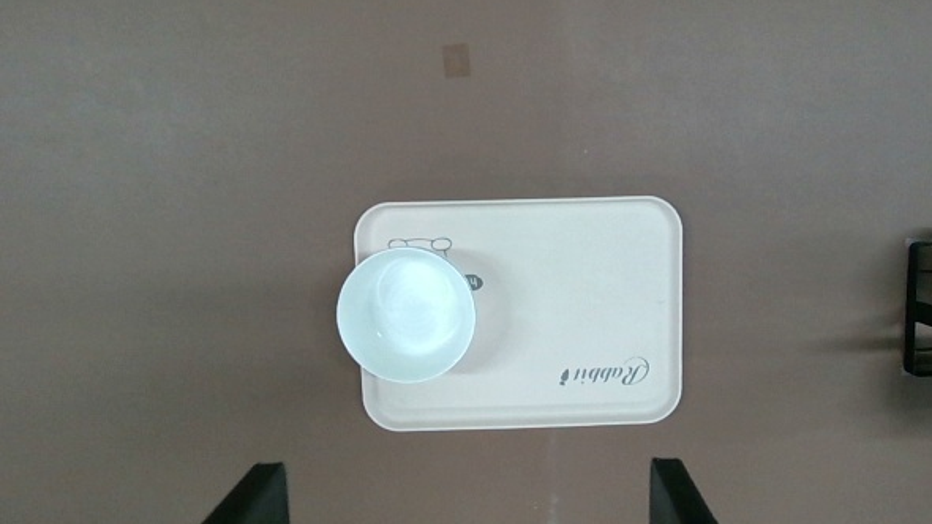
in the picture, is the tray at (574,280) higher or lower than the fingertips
higher
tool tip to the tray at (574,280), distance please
16.7 inches
